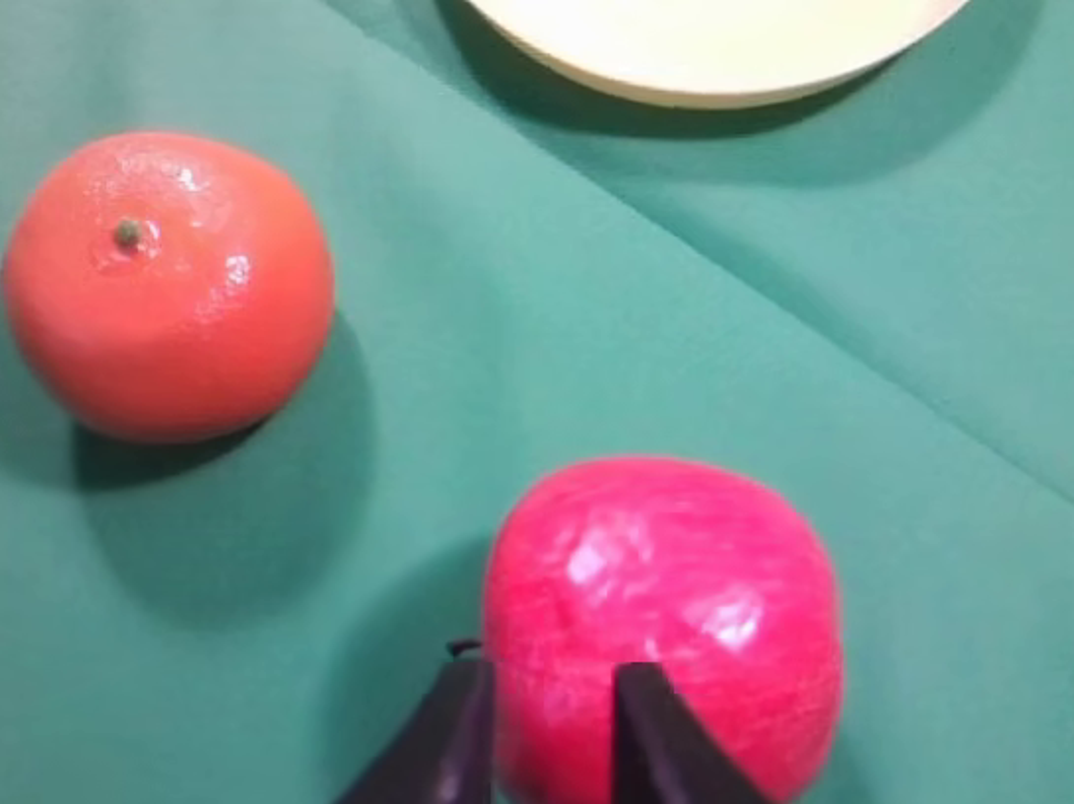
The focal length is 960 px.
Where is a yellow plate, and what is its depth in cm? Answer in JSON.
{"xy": [716, 48], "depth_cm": 26.1}
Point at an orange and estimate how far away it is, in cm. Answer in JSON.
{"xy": [166, 282], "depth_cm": 19.4}
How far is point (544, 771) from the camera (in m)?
0.166
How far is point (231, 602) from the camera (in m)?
0.241
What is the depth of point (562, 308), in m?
0.263
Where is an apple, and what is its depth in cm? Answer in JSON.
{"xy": [667, 635], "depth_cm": 16.4}
